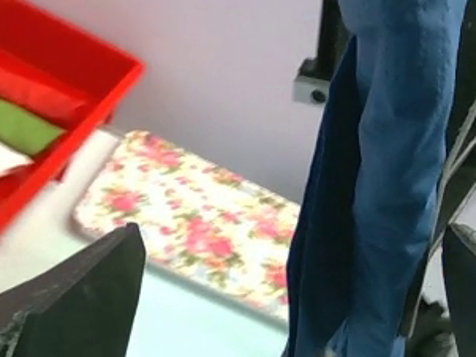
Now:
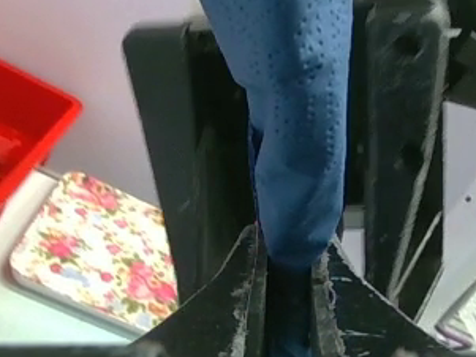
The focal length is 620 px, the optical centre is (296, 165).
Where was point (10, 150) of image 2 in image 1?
[76, 109]
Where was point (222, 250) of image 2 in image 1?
moved
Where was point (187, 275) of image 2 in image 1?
moved
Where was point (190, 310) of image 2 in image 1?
on the gripper
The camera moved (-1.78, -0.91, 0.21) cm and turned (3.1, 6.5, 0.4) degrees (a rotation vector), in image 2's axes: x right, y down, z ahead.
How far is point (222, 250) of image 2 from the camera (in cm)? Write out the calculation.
Same point in image 1: it moved, so can't triangulate
Estimated depth: about 19.7 cm
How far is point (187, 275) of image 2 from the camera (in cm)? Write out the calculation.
Same point in image 1: it moved, so can't triangulate
Estimated depth: about 20.0 cm
